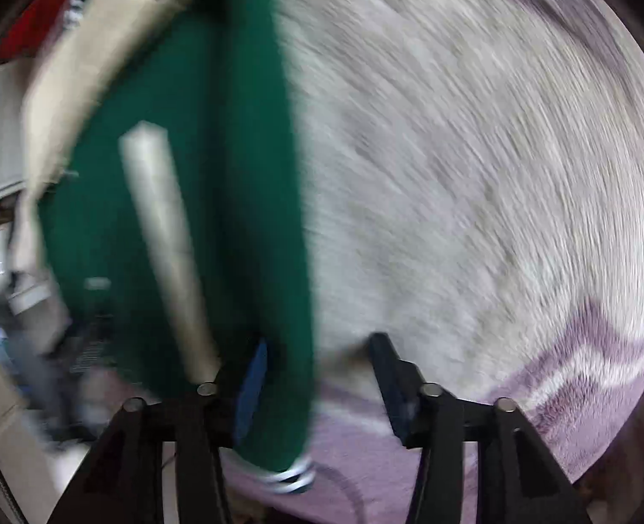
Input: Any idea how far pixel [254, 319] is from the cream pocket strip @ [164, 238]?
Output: 0.052 metres
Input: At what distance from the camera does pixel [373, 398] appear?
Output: 0.117 metres
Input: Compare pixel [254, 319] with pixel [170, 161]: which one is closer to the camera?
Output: pixel [170, 161]
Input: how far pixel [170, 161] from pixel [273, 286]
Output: 0.065 metres
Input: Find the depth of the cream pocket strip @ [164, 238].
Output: 0.096 metres
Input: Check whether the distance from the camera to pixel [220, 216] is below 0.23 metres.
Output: yes
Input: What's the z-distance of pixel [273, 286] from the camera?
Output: 0.098 metres
